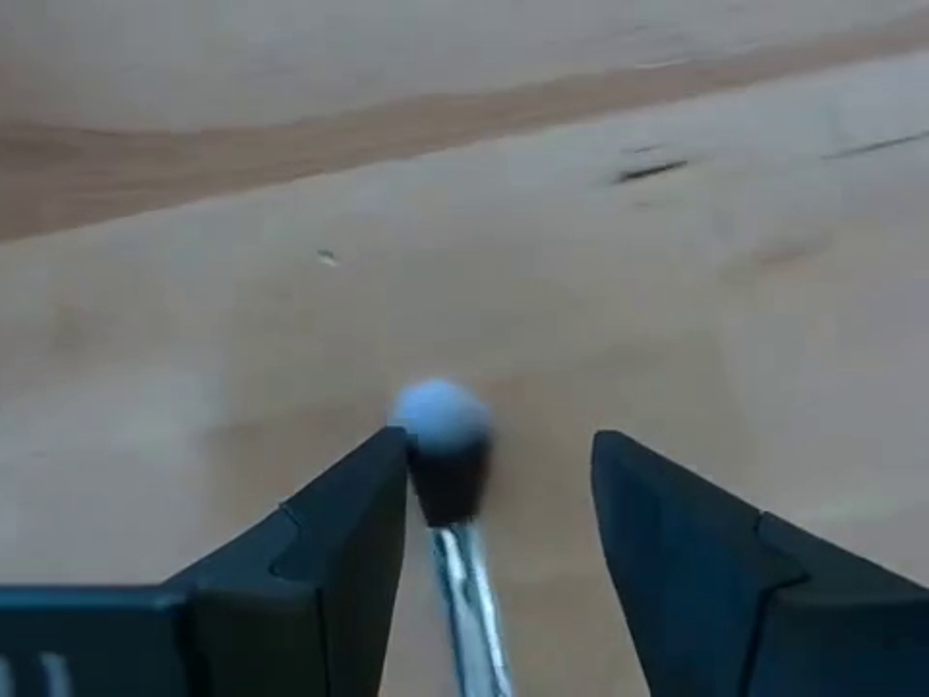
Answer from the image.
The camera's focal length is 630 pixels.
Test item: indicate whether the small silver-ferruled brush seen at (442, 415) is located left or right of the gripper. left
